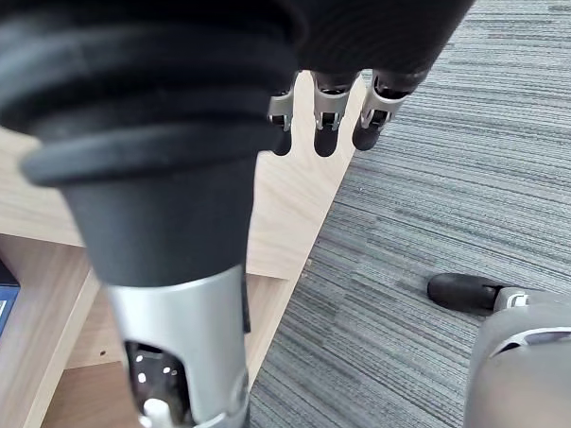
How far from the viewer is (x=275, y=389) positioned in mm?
646

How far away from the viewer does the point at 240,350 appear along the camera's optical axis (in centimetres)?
7.4

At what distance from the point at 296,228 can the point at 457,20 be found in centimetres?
54.7

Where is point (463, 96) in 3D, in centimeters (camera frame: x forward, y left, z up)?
(63.9, -39.2, 25.8)

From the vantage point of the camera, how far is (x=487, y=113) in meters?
0.606

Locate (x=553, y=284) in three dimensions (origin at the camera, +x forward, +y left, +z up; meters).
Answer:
(0.482, -0.456, -0.121)

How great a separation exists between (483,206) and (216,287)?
25.28 inches

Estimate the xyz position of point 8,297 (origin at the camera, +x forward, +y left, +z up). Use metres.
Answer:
(0.330, 0.333, -0.100)

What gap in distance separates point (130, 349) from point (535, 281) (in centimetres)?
64.4

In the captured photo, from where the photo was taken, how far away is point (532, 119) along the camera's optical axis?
56.4 centimetres

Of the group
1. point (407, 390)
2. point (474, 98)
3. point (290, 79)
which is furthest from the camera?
point (474, 98)

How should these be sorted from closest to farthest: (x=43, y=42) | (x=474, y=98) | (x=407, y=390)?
(x=43, y=42), (x=407, y=390), (x=474, y=98)

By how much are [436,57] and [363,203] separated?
605 mm

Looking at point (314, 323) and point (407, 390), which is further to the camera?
point (314, 323)

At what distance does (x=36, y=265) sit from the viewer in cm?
33.7

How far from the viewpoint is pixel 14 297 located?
13.25 inches

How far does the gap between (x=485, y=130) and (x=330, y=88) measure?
61.4 cm

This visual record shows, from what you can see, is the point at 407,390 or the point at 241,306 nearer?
the point at 241,306

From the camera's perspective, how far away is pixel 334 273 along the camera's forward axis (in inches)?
26.10

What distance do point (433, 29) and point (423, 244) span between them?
0.586 m

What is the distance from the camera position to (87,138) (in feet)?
0.163

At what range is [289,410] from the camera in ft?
2.028

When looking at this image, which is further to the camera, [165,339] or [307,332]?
[307,332]
